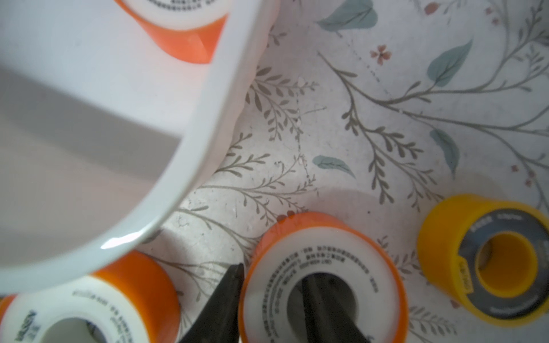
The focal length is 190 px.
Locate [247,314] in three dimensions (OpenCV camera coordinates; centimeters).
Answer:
(-0.9, 5.2, 7.3)

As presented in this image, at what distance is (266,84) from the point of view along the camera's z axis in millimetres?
107

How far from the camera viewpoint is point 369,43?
0.108m

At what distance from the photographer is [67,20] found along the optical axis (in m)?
0.104

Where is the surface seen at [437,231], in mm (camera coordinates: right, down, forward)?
(84, 30, 98)

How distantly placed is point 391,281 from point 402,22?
12.6 cm

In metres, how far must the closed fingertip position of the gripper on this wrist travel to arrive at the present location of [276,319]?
0.021

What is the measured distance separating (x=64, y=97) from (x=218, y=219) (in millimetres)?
103

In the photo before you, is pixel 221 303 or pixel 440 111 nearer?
pixel 221 303

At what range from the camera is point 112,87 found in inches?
4.08

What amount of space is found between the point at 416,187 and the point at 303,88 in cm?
8.2

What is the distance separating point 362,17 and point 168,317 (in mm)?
180

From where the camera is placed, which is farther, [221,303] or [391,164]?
[391,164]

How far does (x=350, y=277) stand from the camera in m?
0.077

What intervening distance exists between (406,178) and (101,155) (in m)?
0.166

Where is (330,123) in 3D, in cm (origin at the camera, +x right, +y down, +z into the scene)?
(3.3, -2.3, 10.7)

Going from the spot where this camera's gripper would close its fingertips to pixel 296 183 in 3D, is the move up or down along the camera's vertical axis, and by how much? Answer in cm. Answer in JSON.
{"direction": "up", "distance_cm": 4.3}

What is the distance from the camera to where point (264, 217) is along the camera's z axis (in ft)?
0.348

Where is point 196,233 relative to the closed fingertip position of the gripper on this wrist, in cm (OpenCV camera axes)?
(-4.2, -1.7, 1.1)

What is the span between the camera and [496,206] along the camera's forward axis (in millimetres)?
89

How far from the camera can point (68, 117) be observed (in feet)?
0.336

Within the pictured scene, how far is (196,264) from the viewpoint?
0.106 metres

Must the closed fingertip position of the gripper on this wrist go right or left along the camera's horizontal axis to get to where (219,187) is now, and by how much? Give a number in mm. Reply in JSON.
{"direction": "left", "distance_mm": 30}

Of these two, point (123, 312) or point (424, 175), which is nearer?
point (123, 312)
